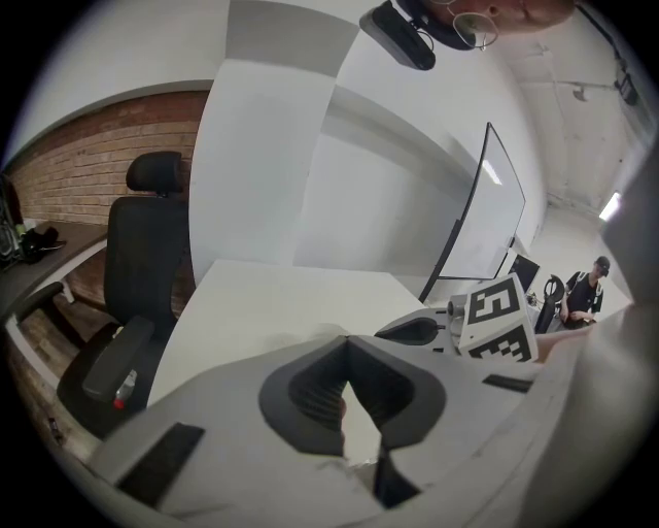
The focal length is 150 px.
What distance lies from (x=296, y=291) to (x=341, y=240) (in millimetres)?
426

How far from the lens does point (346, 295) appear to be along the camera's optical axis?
537mm

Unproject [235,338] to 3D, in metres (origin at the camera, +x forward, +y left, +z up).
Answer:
(0.274, 0.201, -0.159)

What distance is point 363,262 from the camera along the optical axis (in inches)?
36.45

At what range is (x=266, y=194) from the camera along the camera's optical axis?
459 millimetres

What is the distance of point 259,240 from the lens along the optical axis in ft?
1.72

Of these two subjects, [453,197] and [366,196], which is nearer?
[366,196]

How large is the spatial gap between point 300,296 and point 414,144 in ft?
3.01

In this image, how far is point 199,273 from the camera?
19.86 inches

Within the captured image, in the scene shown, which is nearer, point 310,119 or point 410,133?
point 310,119

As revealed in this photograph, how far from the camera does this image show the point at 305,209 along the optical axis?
68.2cm

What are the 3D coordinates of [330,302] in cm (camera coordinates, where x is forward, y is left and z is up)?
(47.5, 0.6, -12.6)

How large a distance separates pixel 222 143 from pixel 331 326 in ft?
2.04

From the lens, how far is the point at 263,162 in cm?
40.9

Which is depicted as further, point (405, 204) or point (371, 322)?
point (405, 204)

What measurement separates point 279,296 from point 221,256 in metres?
0.29

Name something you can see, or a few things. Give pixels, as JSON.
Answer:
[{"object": "whiteboard", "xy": [495, 217]}, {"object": "black office chair", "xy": [143, 258]}]

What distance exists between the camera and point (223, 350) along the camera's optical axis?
24.3 cm
